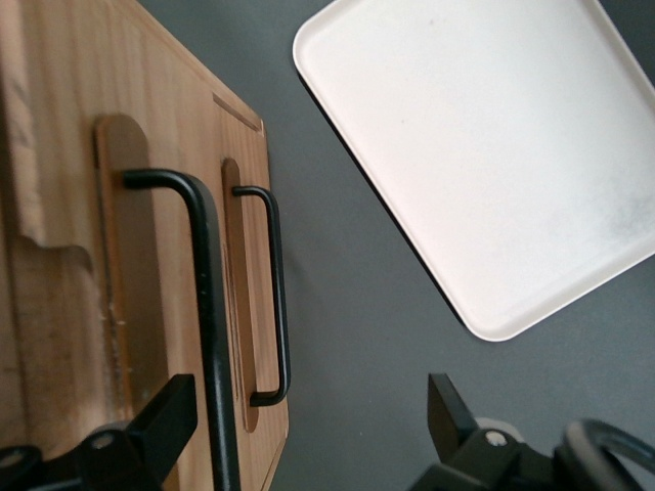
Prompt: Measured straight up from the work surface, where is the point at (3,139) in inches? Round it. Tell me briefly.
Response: Its height is 12 in.

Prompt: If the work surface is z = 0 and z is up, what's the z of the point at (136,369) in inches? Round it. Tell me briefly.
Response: Its height is 11 in.

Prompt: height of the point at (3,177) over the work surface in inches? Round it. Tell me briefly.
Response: Its height is 12 in.

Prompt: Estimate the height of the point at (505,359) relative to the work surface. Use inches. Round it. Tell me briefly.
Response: It's 0 in up.

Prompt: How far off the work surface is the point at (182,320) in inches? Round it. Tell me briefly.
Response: It's 10 in up.

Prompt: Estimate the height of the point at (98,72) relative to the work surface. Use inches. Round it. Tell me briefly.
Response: It's 11 in up.

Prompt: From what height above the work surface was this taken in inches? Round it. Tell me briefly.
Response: It's 16 in up.

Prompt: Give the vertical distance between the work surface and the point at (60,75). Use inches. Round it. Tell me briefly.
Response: It's 12 in up.

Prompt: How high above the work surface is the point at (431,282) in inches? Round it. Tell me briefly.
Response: Its height is 0 in.

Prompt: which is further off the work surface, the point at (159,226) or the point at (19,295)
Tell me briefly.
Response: It's the point at (19,295).

